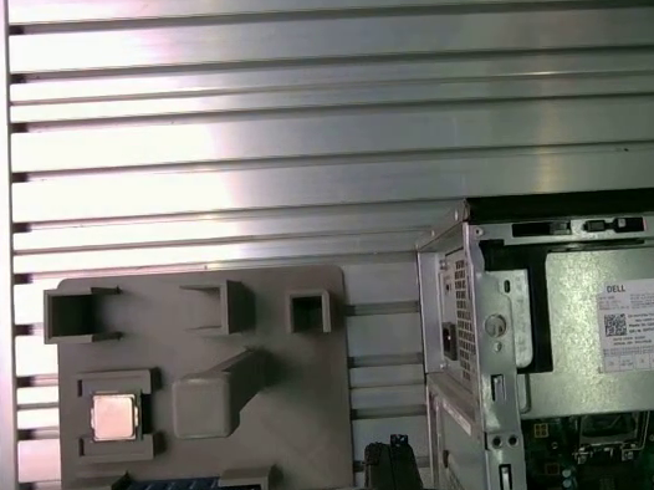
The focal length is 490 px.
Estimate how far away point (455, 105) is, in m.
0.396
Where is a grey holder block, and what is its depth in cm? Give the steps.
Location: (209, 398)
Edge pixels: (209, 370), (234, 429)
Span in pixels = sqrt((234 - 209)^2 + (429 - 370)^2) = 64 px
Real span: about 3.1 cm
Depth = focal length * real span / span in pixels = 490 * 3.1 / 64 = 23.7 cm
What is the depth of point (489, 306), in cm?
21.3
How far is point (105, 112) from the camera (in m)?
0.389
